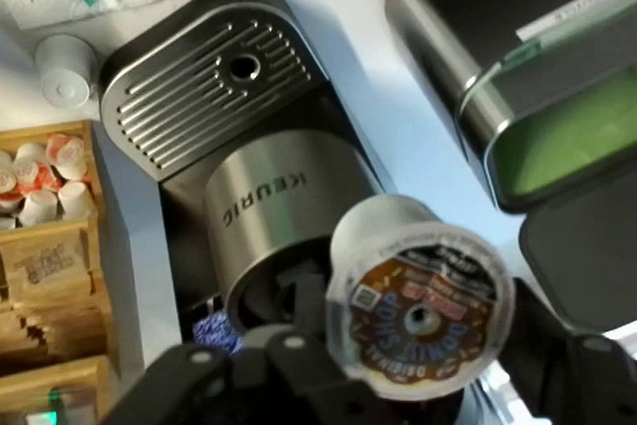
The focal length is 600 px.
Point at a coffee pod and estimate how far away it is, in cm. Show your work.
Pixel: (419, 288)
Endpoints: (327, 292), (513, 307)
Size in the image = √((513 − 327)² + (307 − 292)²) = 187 px
Real size ≈ 4.8 cm
Distance = focal length × real size ÷ size in the image = 600 × 4.8 ÷ 187 = 15.4 cm
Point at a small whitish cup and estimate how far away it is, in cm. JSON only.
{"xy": [40, 205], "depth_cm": 56.4}
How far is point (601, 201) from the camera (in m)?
0.470
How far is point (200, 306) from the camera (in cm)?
49.7
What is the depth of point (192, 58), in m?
0.504
